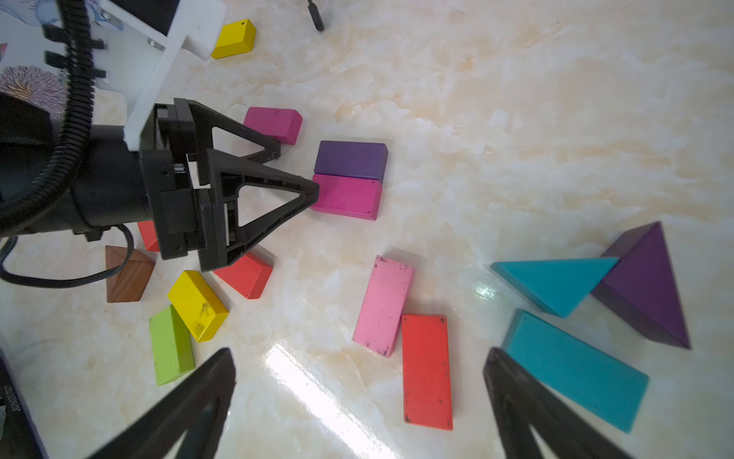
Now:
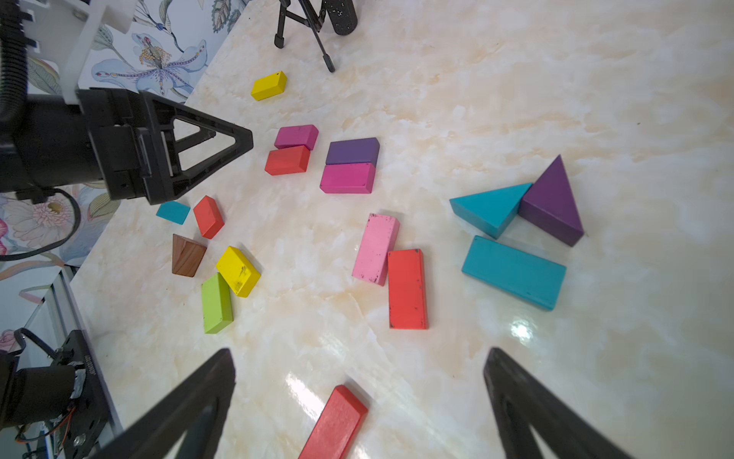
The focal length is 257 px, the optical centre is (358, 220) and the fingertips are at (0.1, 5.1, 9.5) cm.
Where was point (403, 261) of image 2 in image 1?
[423, 332]
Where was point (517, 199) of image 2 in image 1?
[596, 280]
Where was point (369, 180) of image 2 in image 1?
[375, 205]
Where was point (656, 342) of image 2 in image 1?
out of view
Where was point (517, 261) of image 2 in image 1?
[580, 359]
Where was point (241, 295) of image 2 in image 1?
[203, 339]
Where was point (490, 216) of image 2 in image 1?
[553, 299]
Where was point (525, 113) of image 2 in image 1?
[593, 135]
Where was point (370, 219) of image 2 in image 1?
[377, 265]
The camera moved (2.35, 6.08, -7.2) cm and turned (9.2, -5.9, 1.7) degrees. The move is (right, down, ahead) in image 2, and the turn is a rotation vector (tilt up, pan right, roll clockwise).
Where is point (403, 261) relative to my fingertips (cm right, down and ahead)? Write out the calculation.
Match in image 1: (423, 332)
Lens distortion: small
Corrected for the turn = (423, 332) rotated by (-9.2, 5.9, -1.7) degrees = (464, 388)
Disparity in y = 388 - 261 = 127 px
Pixels from centre = 388 - 220 = 168 px
Depth = (focal length * move down - pixels from centre * move ahead) / disparity = (257 * 6.08 - 168 * (-7.2)) / 127 = (1562.56 - (-1209.6)) / 127 = 2772.16 / 127 = 21.8 cm
Right of the camera ≈ 3.8 cm
Down from the camera ≈ 3.2 cm
Offset = (right, down, depth) - fingertips = (3.8, 3.2, 21.8) - (0.1, 5.1, 9.5) = (3.7, -1.9, 12.3) cm
Is that point where the fingertips would close? no
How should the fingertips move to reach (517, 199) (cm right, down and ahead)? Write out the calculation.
Match in image 1: (596, 280)
Lens distortion: small
Corrected for the turn = (596, 280) rotated by (-9.2, 5.9, -1.7) degrees = (669, 327)
Disparity in x = 669 - 517 = 152 px
Pixels from centre = 669 - 358 = 311 px
Depth = (focal length * move right - pixels from centre * move ahead) / disparity = (257 * 2.35 - 311 * (-7.2)) / 152 = (603.95 - (-2239.2)) / 152 = 2843.15 / 152 = 18.7 cm
Right of the camera = (x - centre x) * depth / focal length = (517 - 358) * 18.7 / 257 = 11.6 cm
Down from the camera = (y - centre y) * depth / focal length = (199 - 220) * 18.7 / 257 = -1.5 cm
Offset = (right, down, depth) - fingertips = (11.6, -1.5, 18.7) - (0.1, 5.1, 9.5) = (11.5, -6.6, 9.2) cm
Is that point where the fingertips would close? no
